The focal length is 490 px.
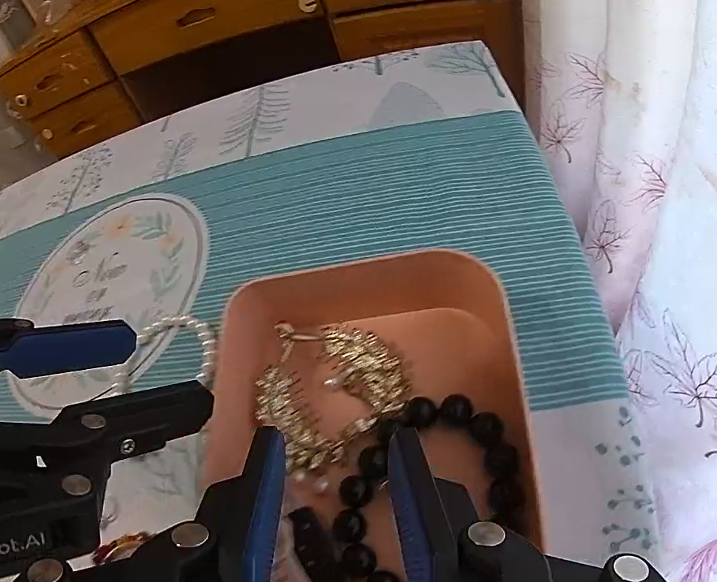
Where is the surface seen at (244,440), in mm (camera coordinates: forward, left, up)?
(212, 52, -69)

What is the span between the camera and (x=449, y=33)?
81.3 centimetres

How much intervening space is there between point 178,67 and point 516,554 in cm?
107.8

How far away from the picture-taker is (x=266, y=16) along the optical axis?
0.812 meters

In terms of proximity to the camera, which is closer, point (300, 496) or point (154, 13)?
point (300, 496)

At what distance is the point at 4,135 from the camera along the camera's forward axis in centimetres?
101.9

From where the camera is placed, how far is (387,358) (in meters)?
0.233

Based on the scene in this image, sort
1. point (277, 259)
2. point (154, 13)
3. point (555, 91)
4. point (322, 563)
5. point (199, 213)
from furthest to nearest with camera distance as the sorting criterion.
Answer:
point (154, 13) → point (555, 91) → point (199, 213) → point (277, 259) → point (322, 563)

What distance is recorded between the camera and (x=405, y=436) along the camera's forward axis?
112mm

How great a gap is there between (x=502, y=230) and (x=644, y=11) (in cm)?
24.4

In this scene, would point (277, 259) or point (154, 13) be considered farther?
point (154, 13)

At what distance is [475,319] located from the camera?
0.790 feet

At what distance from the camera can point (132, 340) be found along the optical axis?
0.605 feet

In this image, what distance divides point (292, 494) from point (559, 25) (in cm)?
58.4

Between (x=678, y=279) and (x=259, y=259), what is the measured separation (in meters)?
0.293

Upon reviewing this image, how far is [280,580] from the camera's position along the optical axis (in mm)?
174

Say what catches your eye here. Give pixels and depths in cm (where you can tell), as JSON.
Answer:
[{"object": "pearl strand", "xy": [180, 329]}, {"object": "orange tray", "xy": [479, 274], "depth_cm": 21.2}, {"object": "black bead bracelet", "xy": [440, 415]}]

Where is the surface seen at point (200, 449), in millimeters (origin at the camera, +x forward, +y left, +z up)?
(238, 84, -84)
